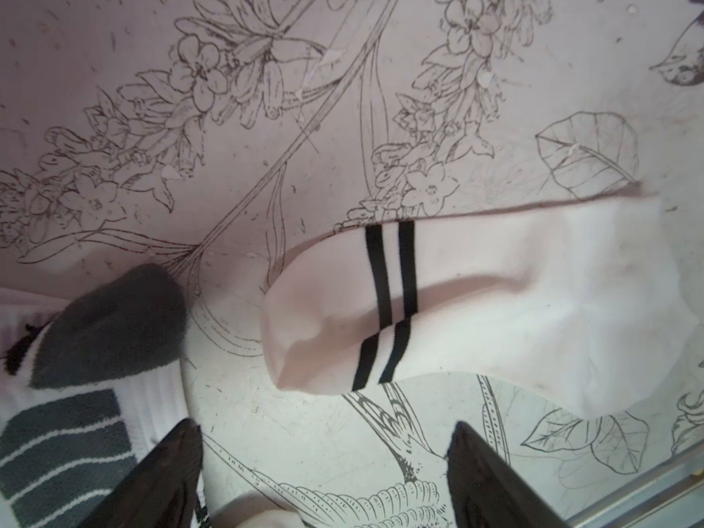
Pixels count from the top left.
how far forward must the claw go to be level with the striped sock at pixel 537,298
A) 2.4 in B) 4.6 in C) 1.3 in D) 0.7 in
A
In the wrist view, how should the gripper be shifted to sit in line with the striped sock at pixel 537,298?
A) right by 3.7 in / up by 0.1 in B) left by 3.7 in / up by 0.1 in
A
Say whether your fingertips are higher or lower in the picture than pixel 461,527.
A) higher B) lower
A
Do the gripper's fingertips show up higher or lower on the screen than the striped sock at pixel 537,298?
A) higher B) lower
B
